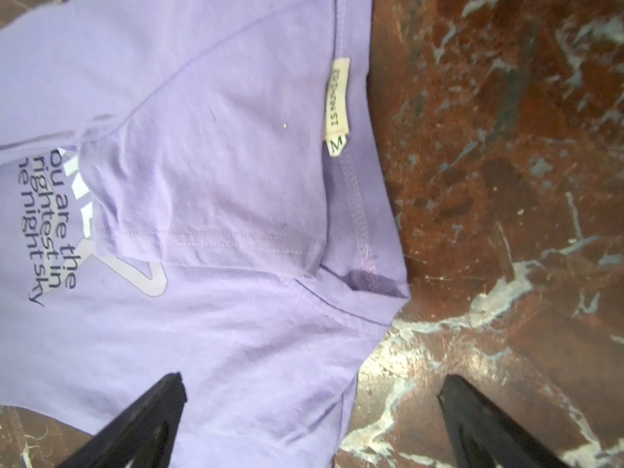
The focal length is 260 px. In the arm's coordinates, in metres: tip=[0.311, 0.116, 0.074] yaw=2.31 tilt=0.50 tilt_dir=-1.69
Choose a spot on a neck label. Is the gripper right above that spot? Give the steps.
Neck label: pixel (337, 101)
Where the gripper would land: (340, 322)
Error right in the picture ≈ -0.003 m
Error up in the picture ≈ 0.112 m
Picture right, in the arm's axes = (cos(yaw), sin(yaw)) = (cos(2.31), sin(2.31)) = (-0.674, 0.739)
Picture up, in the arm's axes = (-sin(yaw), cos(yaw)) = (-0.739, -0.674)
Move = error right * picture right + error up * picture up = -0.003 * (-0.674, 0.739) + 0.112 * (-0.739, -0.674) = (-0.081, -0.078) m
Target = tip + move = (0.311, 0.116) + (-0.081, -0.078) = (0.230, 0.038) m
Length of the move = sqrt((-0.081)^2 + (-0.078)^2) = 0.112 m
Lined up (within 0.02 m)? 0.112 >= 0.02, so no
